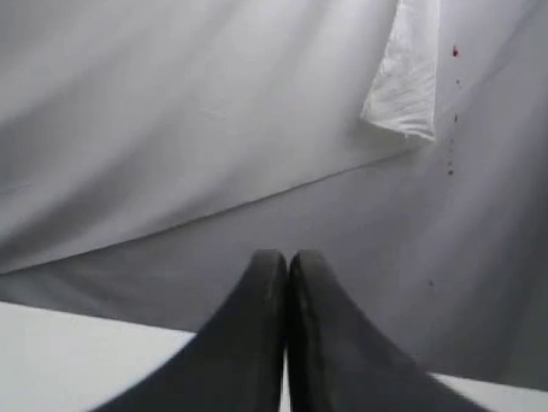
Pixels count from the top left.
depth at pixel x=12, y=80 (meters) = 1.28
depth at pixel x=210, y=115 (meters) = 1.23
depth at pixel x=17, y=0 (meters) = 1.23
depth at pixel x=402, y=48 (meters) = 1.10
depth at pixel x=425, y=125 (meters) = 1.12
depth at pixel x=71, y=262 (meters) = 1.40
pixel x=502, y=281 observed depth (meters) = 1.25
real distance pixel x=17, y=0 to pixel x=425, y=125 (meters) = 0.88
